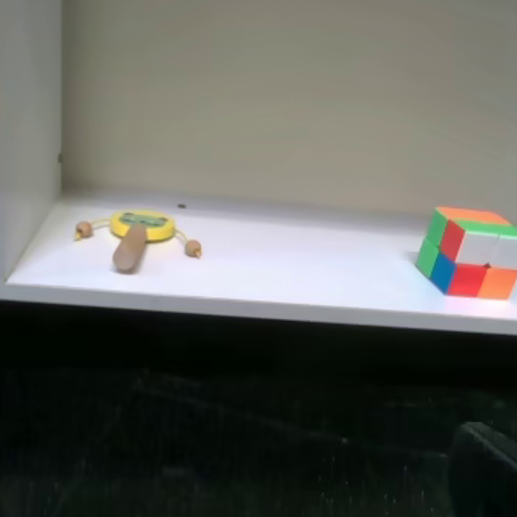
The lateral move that lines the hand up with the rattle is 58 millimeters to the left.
The gripper's remaining advance to be level with the rattle is 273 millimeters.
The photo places the wooden handle at pixel (128,253) at a depth of 337 millimeters.
The remaining forward travel before the fingers are even with the cube at pixel (476,249) is 244 millimeters.
The side of the gripper that the cube at pixel (476,249) is on is the right.
For alignment with the wooden handle at pixel (128,253), the direction of travel is left.
